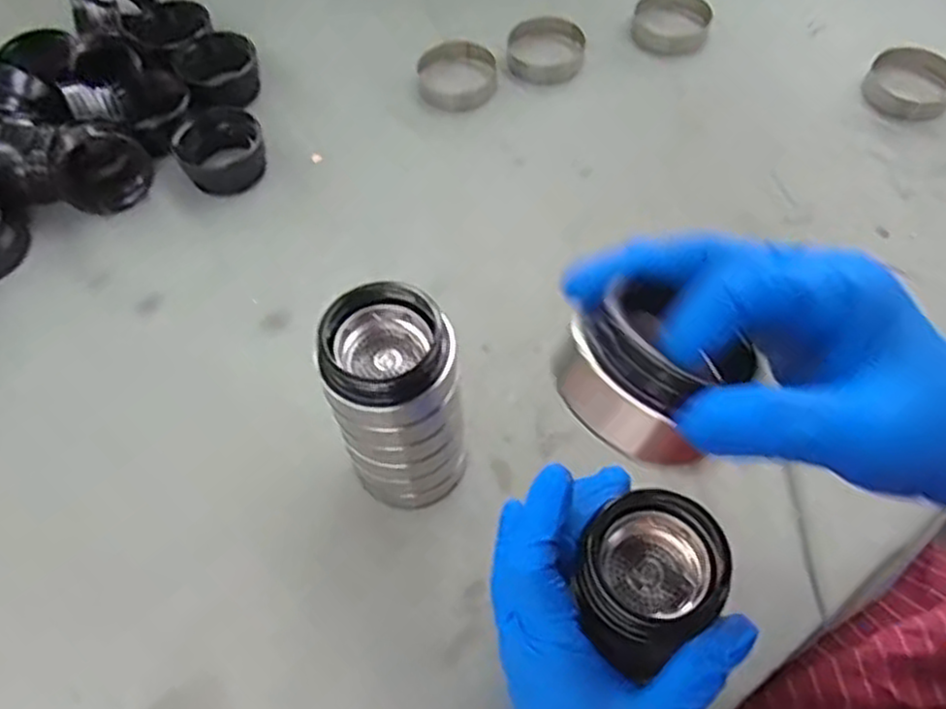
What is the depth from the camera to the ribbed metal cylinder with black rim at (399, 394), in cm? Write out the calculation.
Edge pixels: (380, 280), (401, 508)
Real span across the line of sight ≈ 11.9 cm
Span in pixels = √((401 - 380)² + (508 - 280)²) = 229 px
Focal length ≈ 750 px
Distance from the camera = focal length · real span / span in pixels = 750 · 11.9 / 229 = 39.0 cm
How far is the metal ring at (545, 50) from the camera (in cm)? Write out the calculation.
Edge pixels: (506, 49), (585, 49)
Real span across the line of sight ≈ 6.6 cm
Span in pixels = 585 - 506 = 79 px
Distance from the camera = focal length · real span / span in pixels = 750 · 6.6 / 79 = 62.7 cm
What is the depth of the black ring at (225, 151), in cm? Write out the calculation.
Edge pixels: (171, 150), (266, 150)
Real span across the line of sight ≈ 7.0 cm
Span in pixels = 266 - 171 = 95 px
Distance from the camera = focal length · real span / span in pixels = 750 · 7.0 / 95 = 55.3 cm
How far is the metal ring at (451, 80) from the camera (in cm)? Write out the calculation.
Edge pixels: (417, 75), (497, 75)
Real span across the line of sight ≈ 6.7 cm
Span in pixels = 497 - 417 = 80 px
Distance from the camera = focal length · real span / span in pixels = 750 · 6.7 / 80 = 62.8 cm
